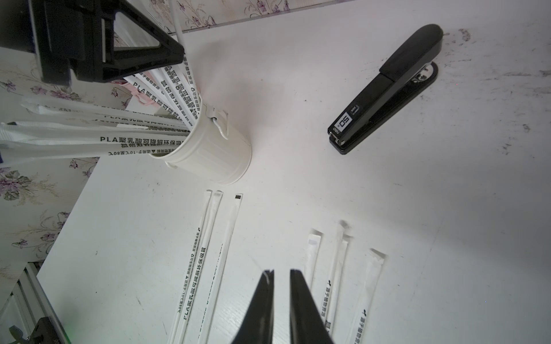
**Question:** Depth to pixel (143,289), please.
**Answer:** 32.6 cm.

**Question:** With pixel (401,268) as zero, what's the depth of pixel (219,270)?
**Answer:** 8.2 cm.

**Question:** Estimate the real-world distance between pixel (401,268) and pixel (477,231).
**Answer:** 7.5 cm.

